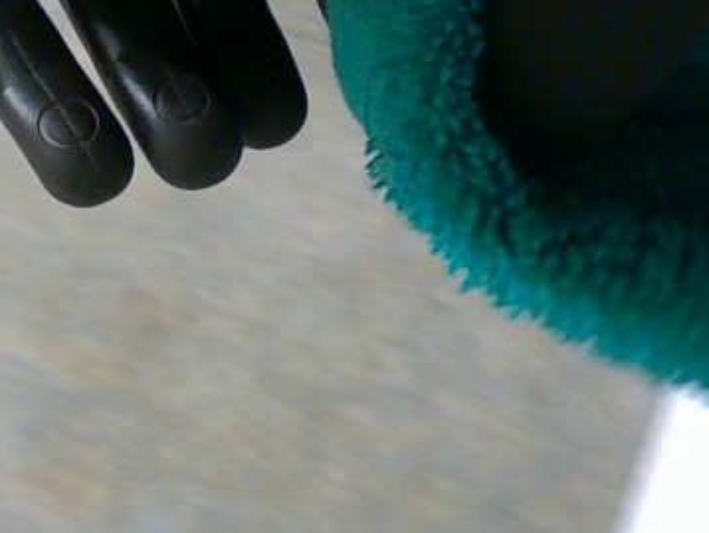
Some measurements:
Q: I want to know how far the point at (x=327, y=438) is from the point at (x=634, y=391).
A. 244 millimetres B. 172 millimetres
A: A
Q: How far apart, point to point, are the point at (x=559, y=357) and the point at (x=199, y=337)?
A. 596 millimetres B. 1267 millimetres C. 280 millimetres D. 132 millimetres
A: C
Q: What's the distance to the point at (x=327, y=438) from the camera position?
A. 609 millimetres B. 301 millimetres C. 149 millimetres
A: A
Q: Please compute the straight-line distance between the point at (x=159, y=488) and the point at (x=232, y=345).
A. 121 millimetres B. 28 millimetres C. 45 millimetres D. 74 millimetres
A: A
